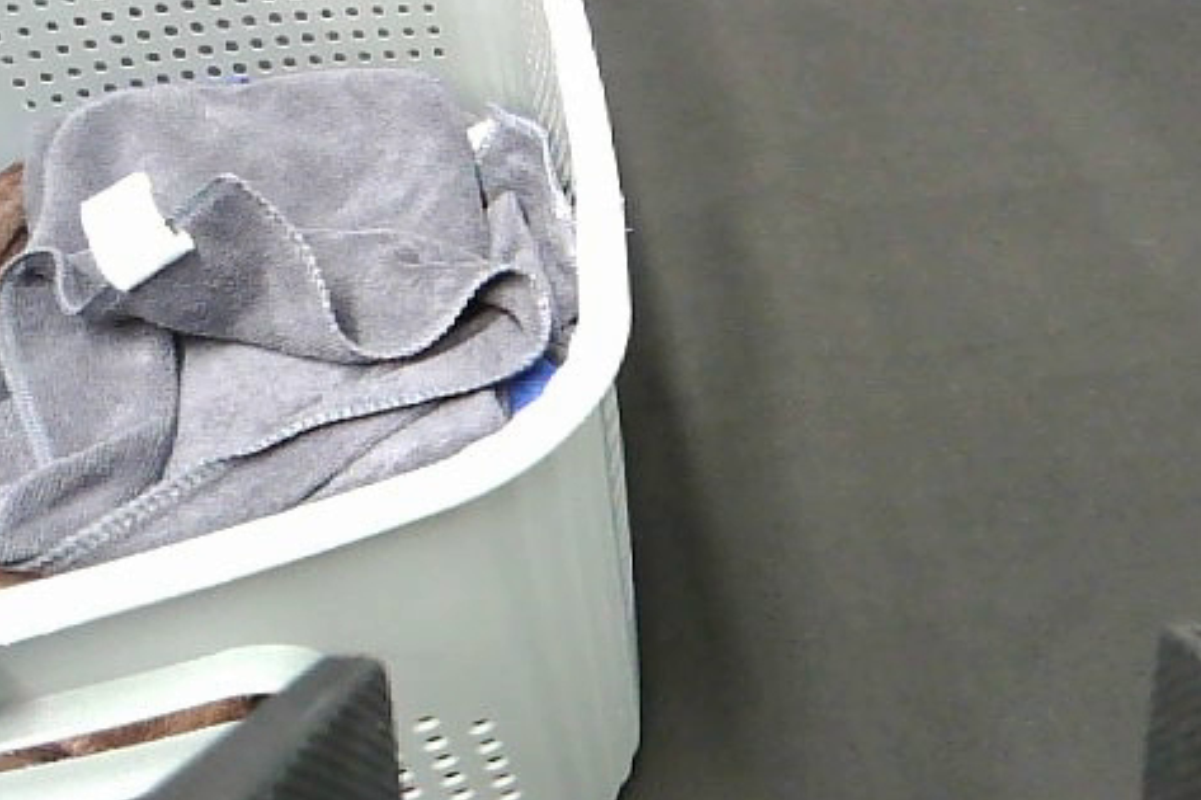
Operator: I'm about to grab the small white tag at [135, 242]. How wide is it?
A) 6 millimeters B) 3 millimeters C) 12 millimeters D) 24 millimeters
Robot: D) 24 millimeters
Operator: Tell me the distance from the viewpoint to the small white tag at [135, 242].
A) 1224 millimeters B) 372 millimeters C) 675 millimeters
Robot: B) 372 millimeters
